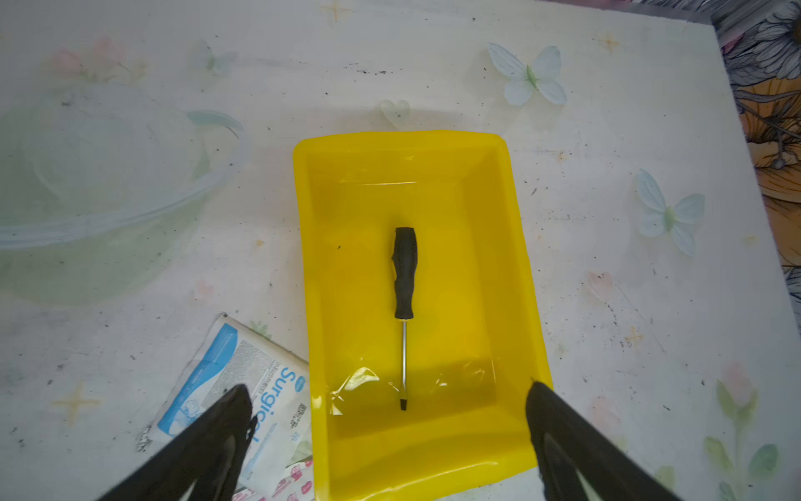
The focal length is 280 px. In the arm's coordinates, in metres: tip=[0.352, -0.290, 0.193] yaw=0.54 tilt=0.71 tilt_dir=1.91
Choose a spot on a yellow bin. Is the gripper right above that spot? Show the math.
Yellow bin: pixel (374, 181)
Going straight down, the gripper lands at: (357, 346)
Offset right in the image ≈ 0.013 m
Offset up in the image ≈ 0.148 m
Image right, in the arm's axes = (cos(yaw), sin(yaw)) = (cos(0.54), sin(0.54)) = (0.858, 0.514)
Image up, in the arm's axes = (-sin(yaw), cos(yaw)) = (-0.514, 0.858)
Move = offset right × image right + offset up × image up = 0.013 × (0.858, 0.514) + 0.148 × (-0.514, 0.858) = (-0.065, 0.134) m
New position = tip + move = (0.352, -0.290) + (-0.065, 0.134) = (0.287, -0.156) m
Length of the move = √((-0.065)² + 0.134²) = 0.149 m
Lined up (within 0.02 m)? 0.149 ≥ 0.02, so no
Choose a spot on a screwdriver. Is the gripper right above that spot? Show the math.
Screwdriver: pixel (404, 256)
Going straight down, the gripper lands at: (357, 346)
Offset right in the image ≈ 0.041 m
Offset up in the image ≈ 0.076 m
Image right, in the arm's axes = (cos(yaw), sin(yaw)) = (cos(0.54), sin(0.54)) = (0.858, 0.514)
Image up, in the arm's axes = (-sin(yaw), cos(yaw)) = (-0.514, 0.858)
Move = offset right × image right + offset up × image up = 0.041 × (0.858, 0.514) + 0.076 × (-0.514, 0.858) = (-0.004, 0.086) m
New position = tip + move = (0.352, -0.290) + (-0.004, 0.086) = (0.348, -0.204) m
Length of the move = √((-0.004)² + 0.086²) = 0.086 m
Lined up (within 0.02 m)? 0.086 ≥ 0.02, so no
